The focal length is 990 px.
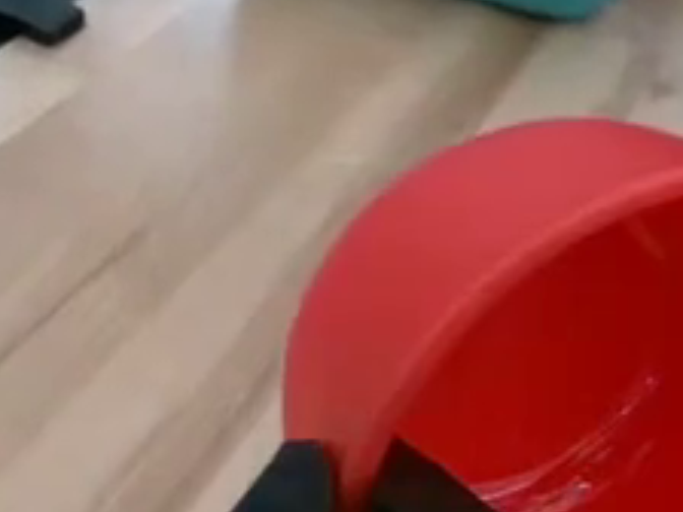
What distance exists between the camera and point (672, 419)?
5.75 inches

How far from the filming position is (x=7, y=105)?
1.160ft

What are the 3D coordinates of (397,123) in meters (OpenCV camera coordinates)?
(0.019, -0.048, 0.372)

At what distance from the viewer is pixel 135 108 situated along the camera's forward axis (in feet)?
1.184

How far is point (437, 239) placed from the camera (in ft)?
0.353

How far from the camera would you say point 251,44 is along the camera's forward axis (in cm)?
40.5

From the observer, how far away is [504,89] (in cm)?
39.9

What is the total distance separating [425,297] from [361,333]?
0.033 feet

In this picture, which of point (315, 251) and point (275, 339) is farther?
point (315, 251)

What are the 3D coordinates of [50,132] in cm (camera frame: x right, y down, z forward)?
(-10.4, -4.4, 34.4)

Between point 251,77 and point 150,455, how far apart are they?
18.5 centimetres

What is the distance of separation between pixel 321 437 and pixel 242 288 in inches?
7.63

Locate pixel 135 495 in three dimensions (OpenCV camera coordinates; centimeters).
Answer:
(-5.1, 5.9, 23.5)

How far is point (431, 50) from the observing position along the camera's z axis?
0.415 m

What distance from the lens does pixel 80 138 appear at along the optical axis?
34.4cm

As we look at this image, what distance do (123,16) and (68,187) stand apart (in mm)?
116

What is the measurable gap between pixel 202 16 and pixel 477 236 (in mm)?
337

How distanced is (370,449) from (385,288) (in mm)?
21

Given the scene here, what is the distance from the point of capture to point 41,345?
0.880 ft
